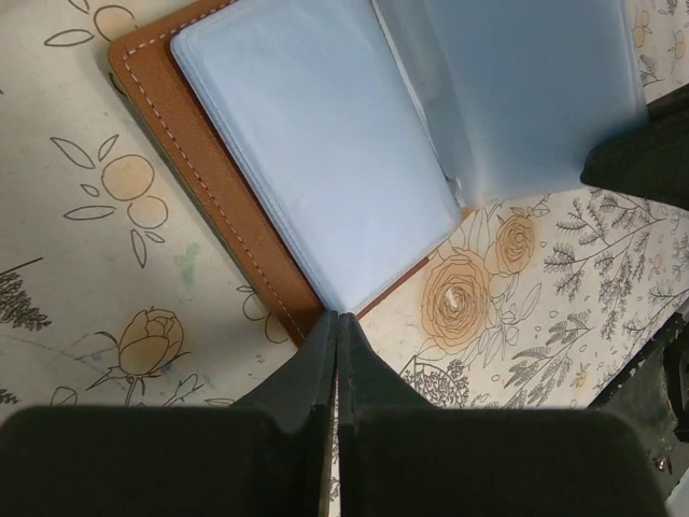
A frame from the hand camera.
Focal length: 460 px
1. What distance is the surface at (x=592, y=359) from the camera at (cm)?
24.9 cm.
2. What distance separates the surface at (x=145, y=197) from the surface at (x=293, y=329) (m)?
0.057 m.
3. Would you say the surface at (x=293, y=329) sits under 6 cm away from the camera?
No.
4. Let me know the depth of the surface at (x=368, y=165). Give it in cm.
14.6 cm.
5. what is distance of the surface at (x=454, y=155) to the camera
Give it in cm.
16.1 cm.
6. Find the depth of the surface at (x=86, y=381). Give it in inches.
4.6 in.
